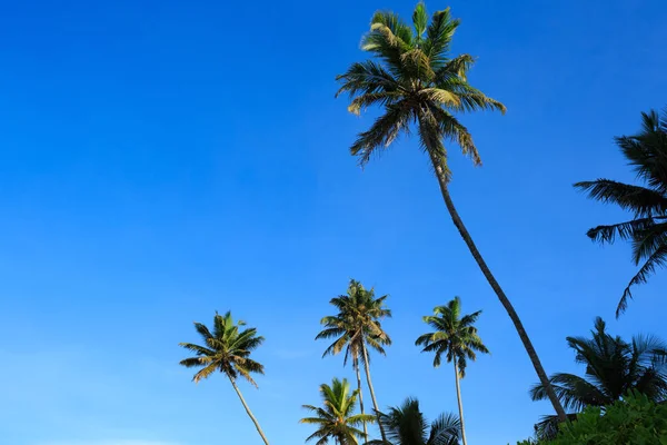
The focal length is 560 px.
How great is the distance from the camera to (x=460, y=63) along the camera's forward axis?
851 inches

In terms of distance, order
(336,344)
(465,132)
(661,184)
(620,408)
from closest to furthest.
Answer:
(620,408) < (661,184) < (465,132) < (336,344)

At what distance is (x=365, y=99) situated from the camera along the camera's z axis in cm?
2152

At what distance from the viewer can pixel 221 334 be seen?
46.8 meters

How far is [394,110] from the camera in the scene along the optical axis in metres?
21.4

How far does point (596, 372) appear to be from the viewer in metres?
21.4

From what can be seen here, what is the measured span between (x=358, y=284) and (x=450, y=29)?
2743 centimetres

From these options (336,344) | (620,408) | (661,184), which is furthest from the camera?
(336,344)

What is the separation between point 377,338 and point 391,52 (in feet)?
96.9

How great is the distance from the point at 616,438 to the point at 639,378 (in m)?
19.3

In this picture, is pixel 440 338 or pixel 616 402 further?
pixel 440 338

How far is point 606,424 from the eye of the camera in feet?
15.6

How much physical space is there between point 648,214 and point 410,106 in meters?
9.10

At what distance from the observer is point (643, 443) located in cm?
412

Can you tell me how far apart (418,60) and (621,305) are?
36.6ft

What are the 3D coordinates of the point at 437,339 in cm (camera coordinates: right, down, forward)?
(841, 949, 4534)

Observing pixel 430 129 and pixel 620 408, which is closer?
pixel 620 408

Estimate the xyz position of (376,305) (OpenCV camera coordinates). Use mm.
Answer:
(3467, 6708, 45375)

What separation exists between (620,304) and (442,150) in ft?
28.2

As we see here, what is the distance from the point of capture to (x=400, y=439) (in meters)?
23.2

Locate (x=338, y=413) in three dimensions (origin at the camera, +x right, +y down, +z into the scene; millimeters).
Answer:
(359, 13666, 40156)

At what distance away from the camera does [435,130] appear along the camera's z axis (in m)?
21.6

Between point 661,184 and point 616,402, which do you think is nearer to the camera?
point 616,402
